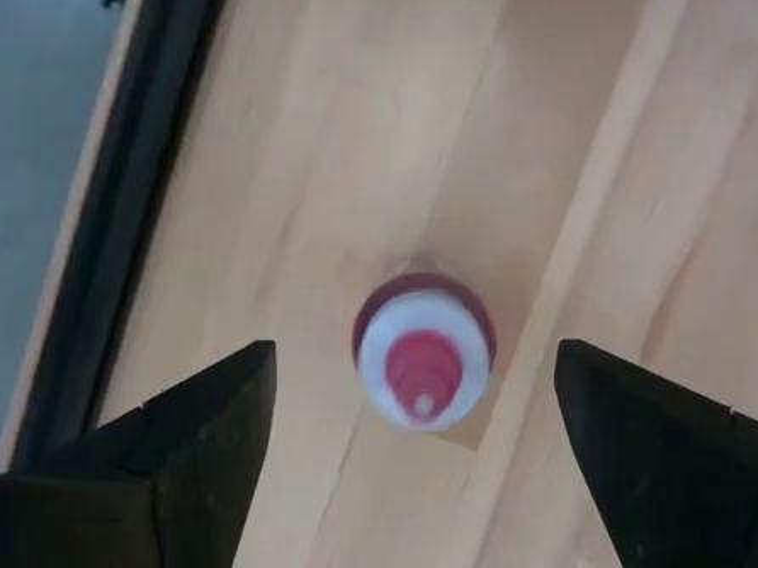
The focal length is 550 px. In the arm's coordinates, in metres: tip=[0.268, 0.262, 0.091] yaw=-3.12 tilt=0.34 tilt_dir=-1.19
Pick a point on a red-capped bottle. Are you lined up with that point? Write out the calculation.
Red-capped bottle: pixel (422, 352)
Spot straight below the gripper: (422, 364)
Gap right in the image ≈ 0.000 m
Gap up in the image ≈ 0.002 m
Image right, in the arm's axes = (cos(yaw), sin(yaw)) = (cos(-3.12), sin(-3.12)) = (-1.000, -0.022)
Image up, in the arm's axes = (-sin(yaw), cos(yaw)) = (0.022, -1.000)
Move = gap right · image right + gap up · image up = 0.000 · (-1.000, -0.022) + 0.002 · (0.022, -1.000) = (0.000, -0.002) m
Target = tip + move = (0.268, 0.262) + (0.000, -0.002) = (0.268, 0.260) m
Distance to move = √(0.000² + (-0.002)²) = 0.002 m
Lined up (within 0.02 m)? 0.002 < 0.02, so yes
